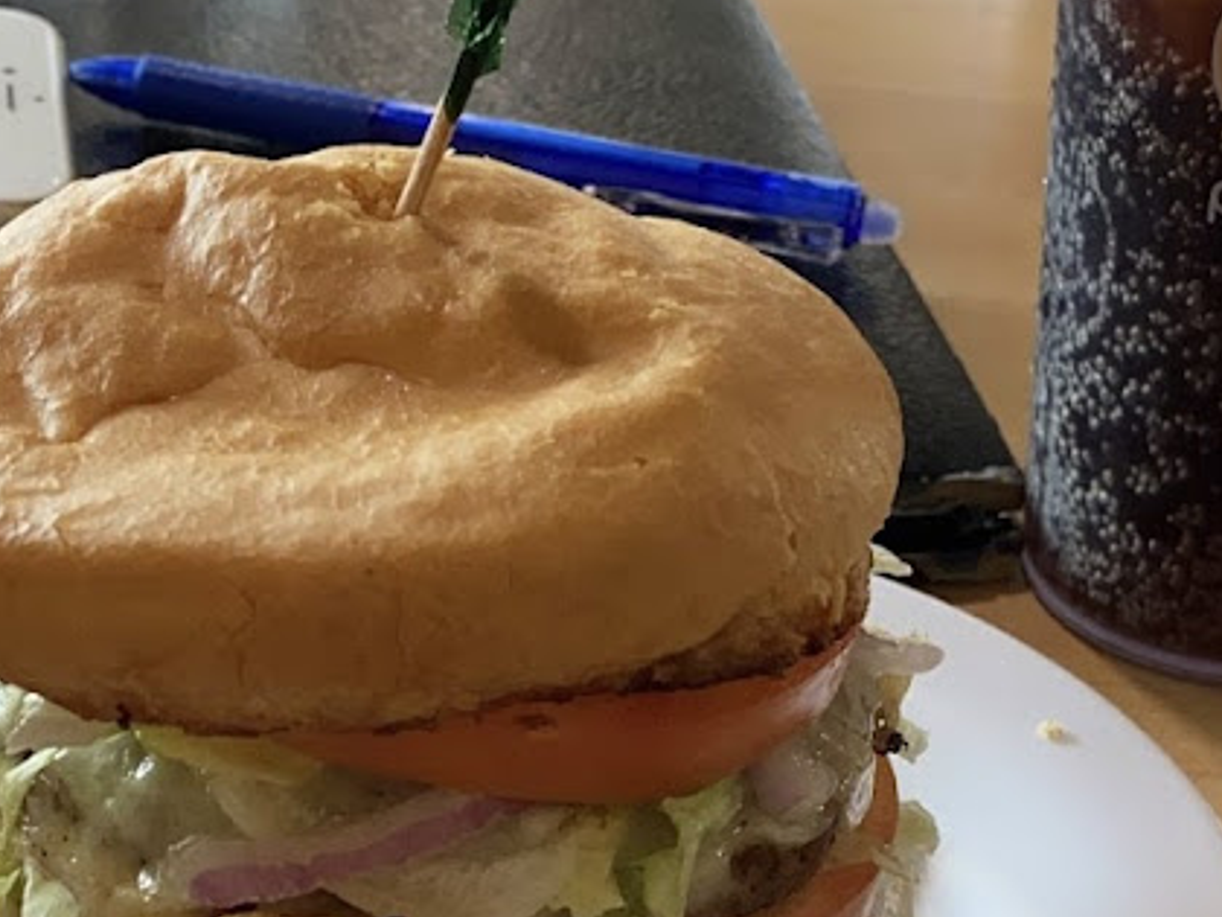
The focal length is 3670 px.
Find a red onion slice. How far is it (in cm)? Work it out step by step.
Position in the image: (327, 851)
Endpoints: (164, 883), (510, 807)
Apparent size = sqrt((510 - 164)^2 + (883 - 807)^2) = 354 px
True size ≈ 3.8 cm
Distance = focal length * true size / apparent size = 3670 * 3.8 / 354 = 39.4 cm
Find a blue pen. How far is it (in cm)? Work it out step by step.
Position in the image: (519, 144)
Endpoints: (71, 68), (897, 225)
Apparent size = sqrt((897 - 71)^2 + (225 - 68)^2) = 841 px
True size ≈ 13.7 cm
Distance = focal length * true size / apparent size = 3670 * 13.7 / 841 = 59.8 cm
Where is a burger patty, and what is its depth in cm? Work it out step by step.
Position in the image: (176, 804)
Endpoints: (18, 831), (813, 866)
Apparent size = sqrt((813 - 18)^2 + (866 - 831)^2) = 796 px
True size ≈ 8.8 cm
Distance = focal length * true size / apparent size = 3670 * 8.8 / 796 = 40.6 cm
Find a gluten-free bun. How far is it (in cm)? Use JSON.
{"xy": [356, 452], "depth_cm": 38.1}
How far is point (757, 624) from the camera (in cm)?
39.0
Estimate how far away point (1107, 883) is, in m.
0.451
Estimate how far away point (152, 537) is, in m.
0.370
